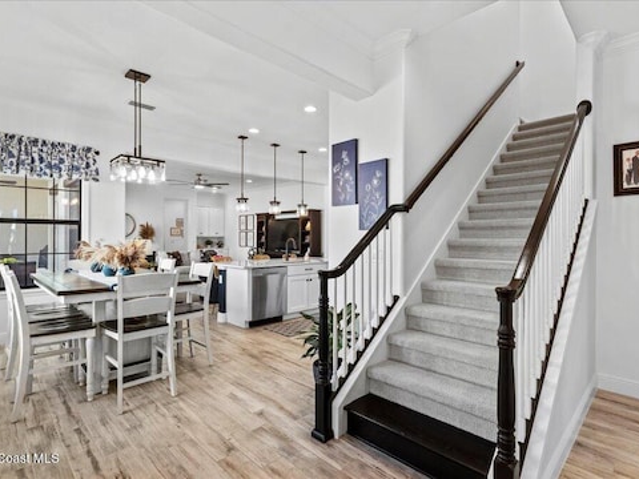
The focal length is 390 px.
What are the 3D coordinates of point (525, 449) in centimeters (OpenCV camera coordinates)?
(103, 105, 191)

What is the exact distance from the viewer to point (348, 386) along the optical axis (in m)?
2.61

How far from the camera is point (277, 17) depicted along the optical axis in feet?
8.45

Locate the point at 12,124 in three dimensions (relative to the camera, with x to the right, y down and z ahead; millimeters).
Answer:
(-3609, -1359, 4788)

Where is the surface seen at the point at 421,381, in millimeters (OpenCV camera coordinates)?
(655, 907, 2474)

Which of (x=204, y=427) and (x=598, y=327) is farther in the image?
(x=598, y=327)

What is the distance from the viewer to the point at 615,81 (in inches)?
125

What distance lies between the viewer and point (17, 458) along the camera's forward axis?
7.86 ft

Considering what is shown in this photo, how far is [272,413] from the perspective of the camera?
2.90 m

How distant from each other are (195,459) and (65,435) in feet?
3.20

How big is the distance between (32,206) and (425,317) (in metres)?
5.10

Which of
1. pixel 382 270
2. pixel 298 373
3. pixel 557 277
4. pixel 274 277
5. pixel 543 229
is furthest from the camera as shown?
pixel 274 277

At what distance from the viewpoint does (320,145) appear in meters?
6.50

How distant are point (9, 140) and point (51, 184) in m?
0.71

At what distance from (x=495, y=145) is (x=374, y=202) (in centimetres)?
228

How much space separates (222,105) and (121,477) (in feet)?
12.3

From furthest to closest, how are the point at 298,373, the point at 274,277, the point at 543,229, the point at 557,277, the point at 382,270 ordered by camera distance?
1. the point at 274,277
2. the point at 298,373
3. the point at 382,270
4. the point at 557,277
5. the point at 543,229

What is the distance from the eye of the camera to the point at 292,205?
9.59 m

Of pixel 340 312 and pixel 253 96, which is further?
pixel 253 96

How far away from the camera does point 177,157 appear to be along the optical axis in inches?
241

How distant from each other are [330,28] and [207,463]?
9.81ft

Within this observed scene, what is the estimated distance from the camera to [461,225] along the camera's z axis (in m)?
3.71
